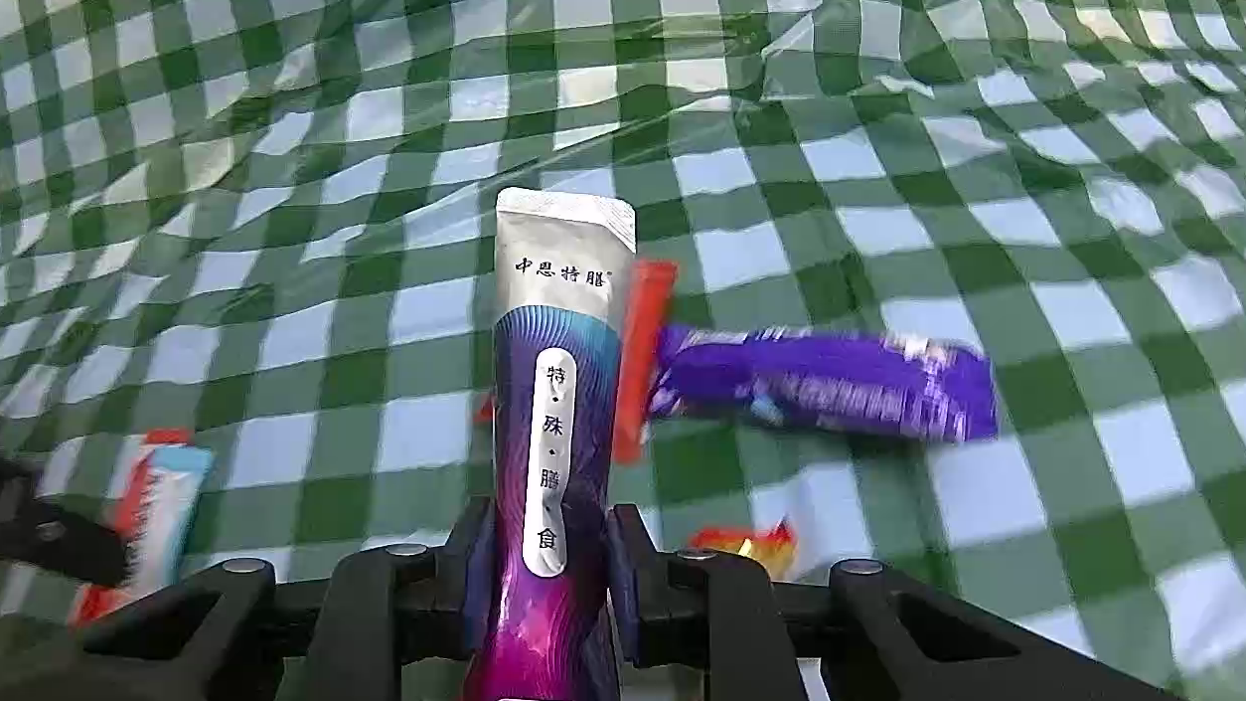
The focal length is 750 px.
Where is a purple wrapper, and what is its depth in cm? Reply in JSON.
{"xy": [921, 389], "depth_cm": 17.7}
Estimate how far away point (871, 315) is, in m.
0.237
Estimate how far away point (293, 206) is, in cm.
37.3
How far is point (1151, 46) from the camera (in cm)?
32.6
